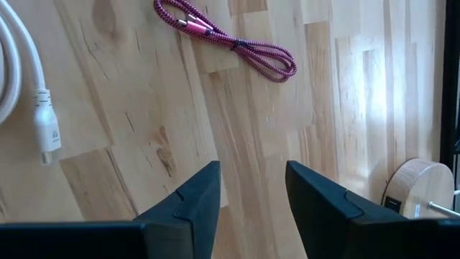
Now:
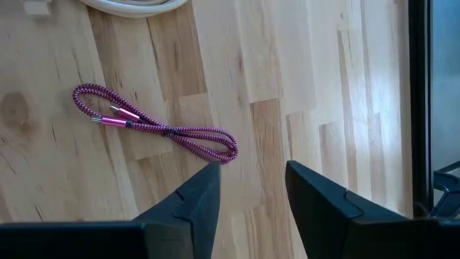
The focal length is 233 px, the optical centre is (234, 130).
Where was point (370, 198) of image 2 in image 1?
[404, 126]
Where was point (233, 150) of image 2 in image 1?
[292, 66]
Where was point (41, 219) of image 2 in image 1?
[130, 125]
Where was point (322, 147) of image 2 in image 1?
[365, 73]
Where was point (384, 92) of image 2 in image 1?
[421, 21]
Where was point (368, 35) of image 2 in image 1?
out of view
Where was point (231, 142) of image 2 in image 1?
[289, 59]
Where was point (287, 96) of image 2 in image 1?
[336, 19]
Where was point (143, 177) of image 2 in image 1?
[214, 90]
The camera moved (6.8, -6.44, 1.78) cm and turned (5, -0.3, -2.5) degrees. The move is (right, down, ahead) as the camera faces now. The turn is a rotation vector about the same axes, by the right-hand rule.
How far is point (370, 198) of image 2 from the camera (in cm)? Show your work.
Same point in image 1: (404, 126)
Lens distortion: small
Corrected for the turn = (404, 126) rotated by (-5, 0.3, 2.5) degrees = (406, 154)
Shift in y = 154 − 198 = -44 px
Pixels from centre = 154 − 130 = 24 px
Depth = (focal length × move down − pixels from centre × move ahead) ÷ shift = (233 × (-6.44) − 24 × 1.78) ÷ (-44) = (-1500.52 − 42.72) ÷ (-44) = -1543.24 ÷ (-44) = 35.1 cm
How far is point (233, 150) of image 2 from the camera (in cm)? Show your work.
Same point in image 1: (292, 66)
Lens distortion: small
Corrected for the turn = (292, 66) rotated by (-5, 0.3, 2.5) degrees = (294, 90)
Shift in x = 294 − 233 = 61 px
Pixels from centre = 294 − 234 = 60 px
Depth = (focal length × move right − pixels from centre × move ahead) ÷ shift = (233 × 6.8 − 60 × 1.78) ÷ 61 = (1584.4 − 106.8) ÷ 61 = 1477.6 ÷ 61 = 24.2 cm
